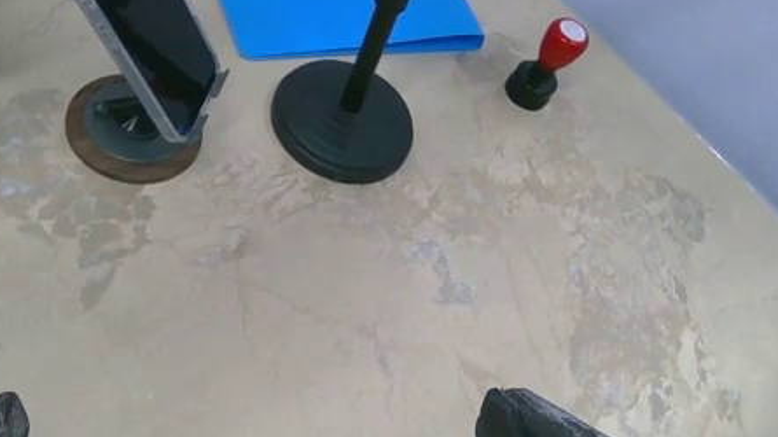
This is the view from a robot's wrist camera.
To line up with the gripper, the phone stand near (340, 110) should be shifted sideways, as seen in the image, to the left.
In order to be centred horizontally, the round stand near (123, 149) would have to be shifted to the right.
